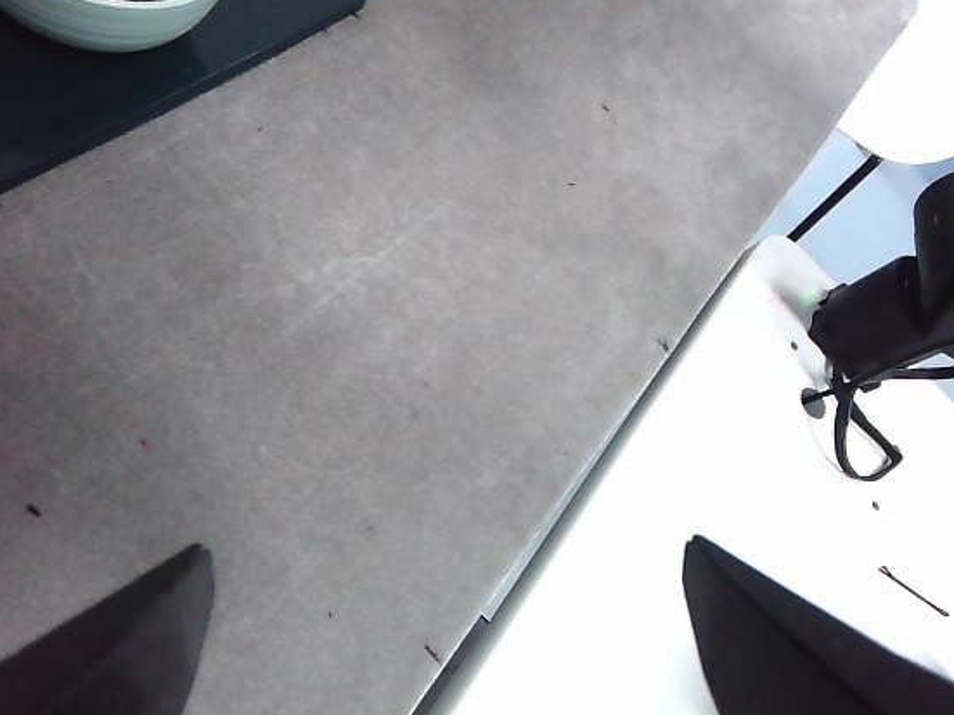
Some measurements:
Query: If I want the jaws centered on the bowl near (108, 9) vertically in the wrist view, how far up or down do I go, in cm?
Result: up by 9.5 cm
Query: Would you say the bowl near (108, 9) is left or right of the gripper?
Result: left
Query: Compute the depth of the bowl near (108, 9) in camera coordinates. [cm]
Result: about 29.6 cm
